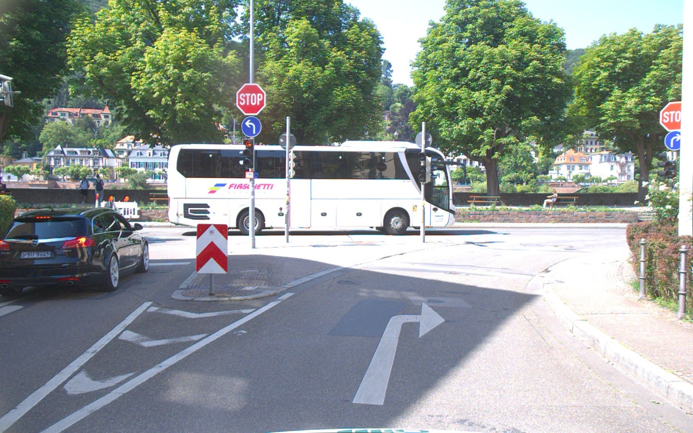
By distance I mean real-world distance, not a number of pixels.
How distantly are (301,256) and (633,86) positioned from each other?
34.1 meters

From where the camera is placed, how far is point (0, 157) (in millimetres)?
36741

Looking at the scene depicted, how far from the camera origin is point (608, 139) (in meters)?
47.8

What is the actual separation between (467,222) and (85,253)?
27.4 metres

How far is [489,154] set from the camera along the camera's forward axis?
42.2 metres

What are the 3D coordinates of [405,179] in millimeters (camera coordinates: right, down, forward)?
(2278, -1363, 24792)

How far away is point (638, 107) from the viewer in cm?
4033

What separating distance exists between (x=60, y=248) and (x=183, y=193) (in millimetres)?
14240

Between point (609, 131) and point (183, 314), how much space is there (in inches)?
1815

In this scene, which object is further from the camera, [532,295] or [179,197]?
[179,197]

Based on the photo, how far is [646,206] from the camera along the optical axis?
15.6m

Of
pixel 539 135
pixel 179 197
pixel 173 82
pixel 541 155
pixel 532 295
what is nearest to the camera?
pixel 532 295

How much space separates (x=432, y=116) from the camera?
45137 mm

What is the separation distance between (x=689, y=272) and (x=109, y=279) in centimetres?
889

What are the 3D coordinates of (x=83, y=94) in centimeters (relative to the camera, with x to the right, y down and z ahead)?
(-1546, -648, 3350)

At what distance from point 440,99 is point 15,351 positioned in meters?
36.6

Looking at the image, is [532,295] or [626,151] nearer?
[532,295]

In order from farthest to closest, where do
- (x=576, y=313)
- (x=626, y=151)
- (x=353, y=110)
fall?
(x=626, y=151) → (x=353, y=110) → (x=576, y=313)

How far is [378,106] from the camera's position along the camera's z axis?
123 ft

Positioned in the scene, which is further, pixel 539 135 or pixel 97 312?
pixel 539 135

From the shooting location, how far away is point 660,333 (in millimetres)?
6640

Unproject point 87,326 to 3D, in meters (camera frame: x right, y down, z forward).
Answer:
(-3.42, 1.40, 7.52)

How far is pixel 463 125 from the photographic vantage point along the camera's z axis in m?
39.6
